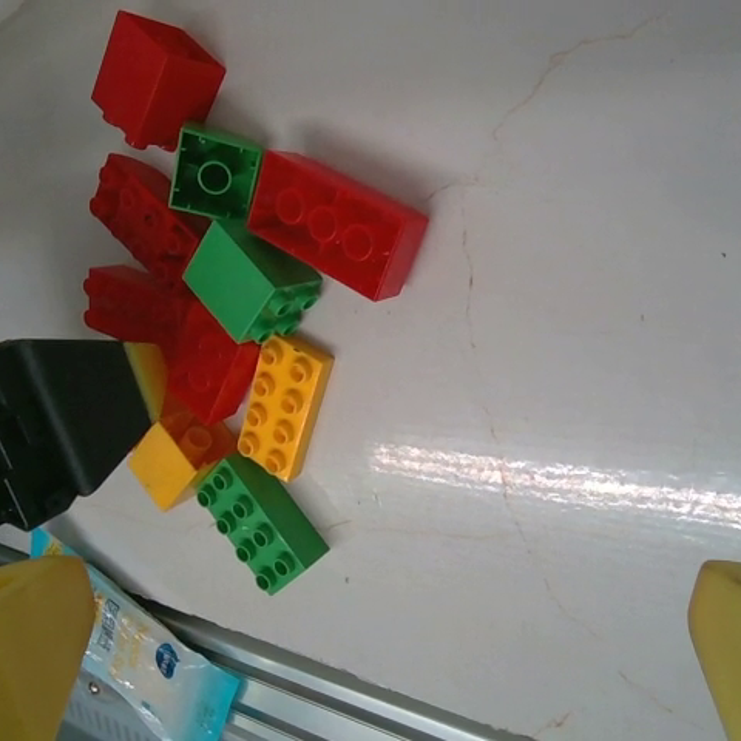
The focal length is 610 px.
Prompt: How far is the green block at (252, 278) in front of your fingers, counting only the gripper's forward direction? Use inches.
Response: 5.9

Prompt: The long red brick at (340, 223) - up or down from the gripper's centerline in the wrist image?
Response: up

Prompt: Still short of the red cube at (156, 77) after the jaws advance 3.1 inches straight ahead? Write 1 for yes and 0 for no.
Response: 1

Prompt: how much to nudge the hand left or right for the green eight-stud brick at (258, 522)
Use inches.
Response: left by 2.3

Prompt: The gripper needs to line up with the orange-yellow brick at (284, 405); what side-to-side move does that take? Use inches.
Response: left by 1.8

Prompt: what's the in-plane offset to the green block at (252, 278) from the tool tip's line
Use inches.
Response: left by 2.1; up by 0.0

